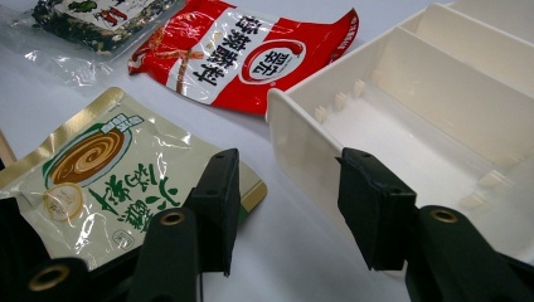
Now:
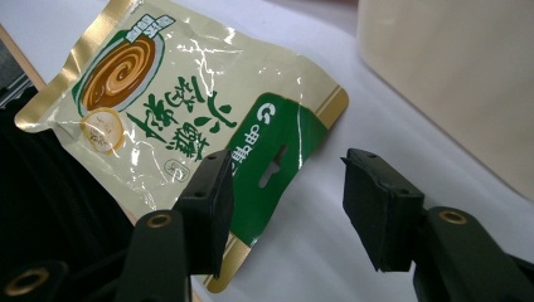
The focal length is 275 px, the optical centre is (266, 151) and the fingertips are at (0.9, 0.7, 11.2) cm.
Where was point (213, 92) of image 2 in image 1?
[165, 177]
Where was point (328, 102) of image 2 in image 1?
[250, 192]
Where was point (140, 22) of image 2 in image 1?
[115, 118]
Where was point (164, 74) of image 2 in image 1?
[127, 160]
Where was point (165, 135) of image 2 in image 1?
[119, 209]
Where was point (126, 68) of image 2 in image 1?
[96, 153]
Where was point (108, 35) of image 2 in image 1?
[86, 126]
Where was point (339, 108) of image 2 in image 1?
[259, 197]
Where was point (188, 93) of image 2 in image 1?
[144, 177]
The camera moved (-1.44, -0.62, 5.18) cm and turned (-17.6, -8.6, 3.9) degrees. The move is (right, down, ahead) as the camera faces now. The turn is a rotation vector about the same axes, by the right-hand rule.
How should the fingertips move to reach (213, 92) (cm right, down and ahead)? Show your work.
Same point in image 1: (165, 177)
Lens distortion: small
Corrected for the turn = (165, 177) rotated by (17.6, 8.6, -3.9) degrees = (208, 97)
Parallax in x = 208 − 213 = -5 px, too small to triangulate
Depth ≈ 16.8 cm
Right of the camera = (x − centre x) × depth / focal length = (213 − 266) × 16.8 / 275 = -3.2 cm
Down from the camera = (y − centre y) × depth / focal length = (92 − 151) × 16.8 / 275 = -3.6 cm
From the fingertips = (right, down, depth) − fingertips = (-3.2, -3.6, 16.8) − (0.9, 0.7, 11.2) = (-4.1, -4.3, 5.6) cm
Between the fingers? no
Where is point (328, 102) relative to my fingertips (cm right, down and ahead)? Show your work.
Same point in image 1: (250, 192)
Lens distortion: small
Corrected for the turn = (250, 192) rotated by (17.6, 8.6, -3.9) degrees = (292, 106)
Parallax in x = 292 − 328 = -36 px
Pixels from centre = 292 − 266 = 26 px
Depth = (focal length × move right − pixels from centre × move ahead) / parallax = (275 × (-1.44) − 26 × 5.18) / (-36) = (-396 − 134.68) / (-36) = -530.68 / (-36) = 14.7 cm
Right of the camera = (x − centre x) × depth / focal length = (328 − 266) × 14.7 / 275 = 3.3 cm
Down from the camera = (y − centre y) × depth / focal length = (102 − 151) × 14.7 / 275 = -2.6 cm
From the fingertips = (right, down, depth) − fingertips = (3.3, -2.6, 14.7) − (0.9, 0.7, 11.2) = (2.4, -3.3, 3.5) cm
Between the fingers? no
